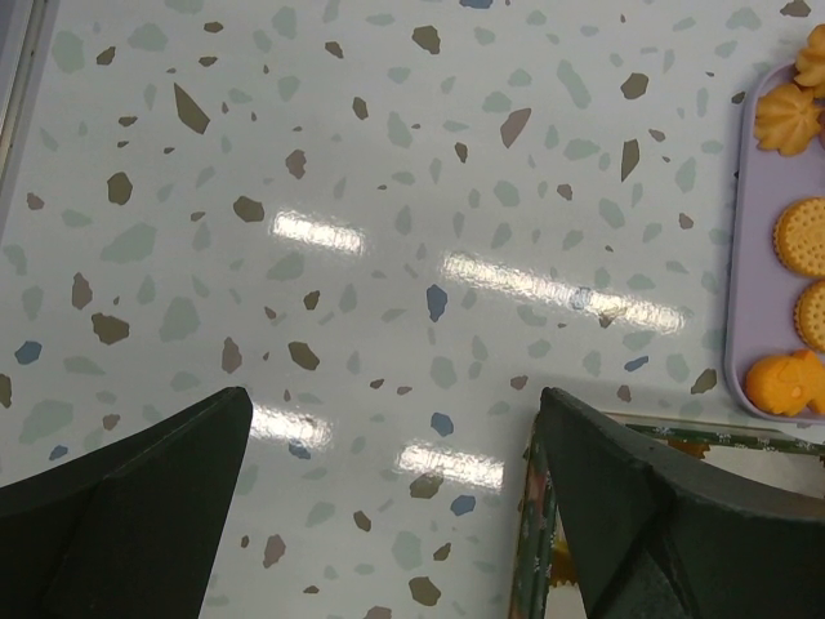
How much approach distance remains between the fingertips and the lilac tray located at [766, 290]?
13.5cm in the pointing direction.
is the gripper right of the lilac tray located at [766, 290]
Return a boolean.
False
